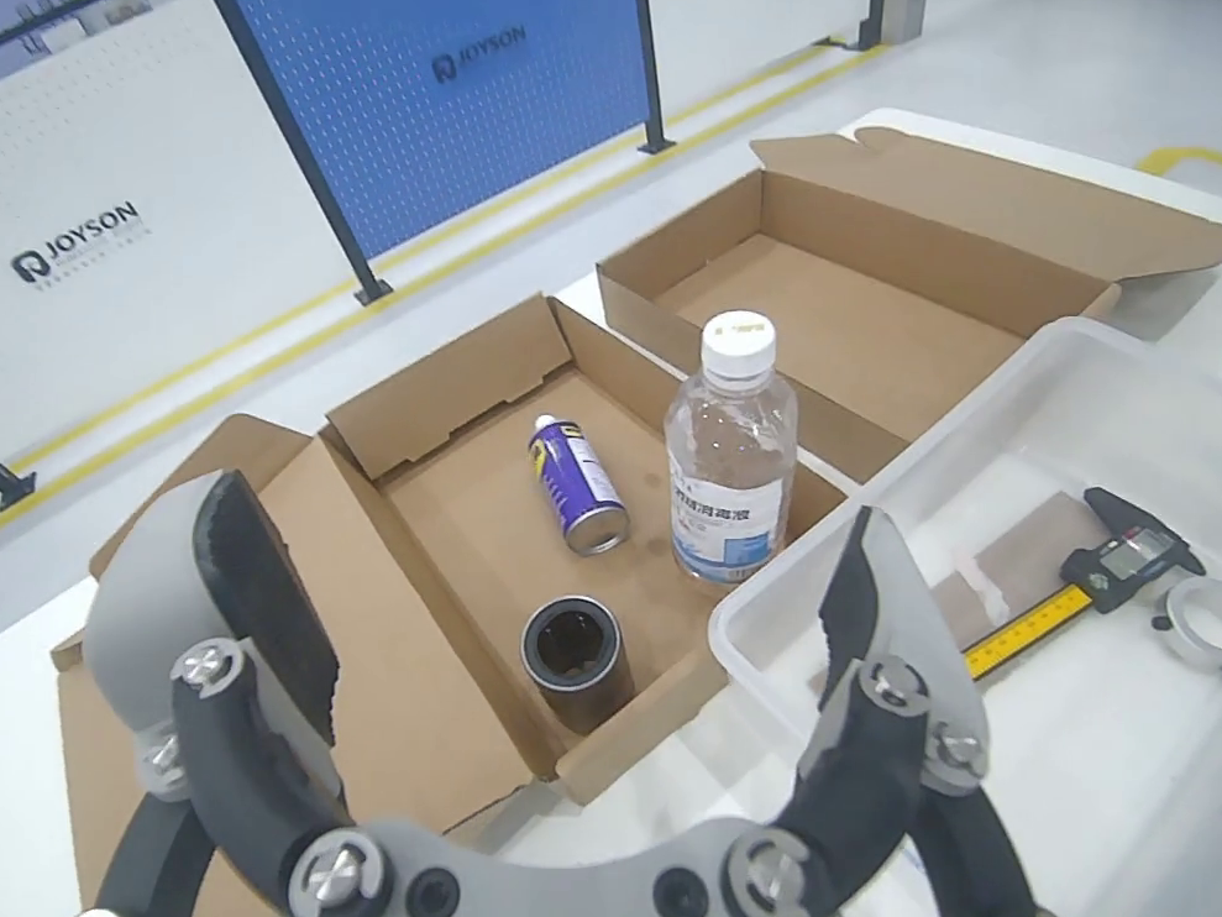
Question: Which has the lower depth value, the bottle or the spray can? Format: JSON
Answer: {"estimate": "bottle"}

Question: narrower than 3.1 inches, the spray can? Format: JSON
Answer: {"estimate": true}

Question: Distance, the spray can at (x=578, y=486) to the bottle at (x=734, y=456)? Report lengths in inches. Format: JSON
Answer: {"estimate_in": 5.1}

Question: What's the real length of the spray can, longest dimension? Report lengths in inches. Format: JSON
Answer: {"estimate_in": 4.1}

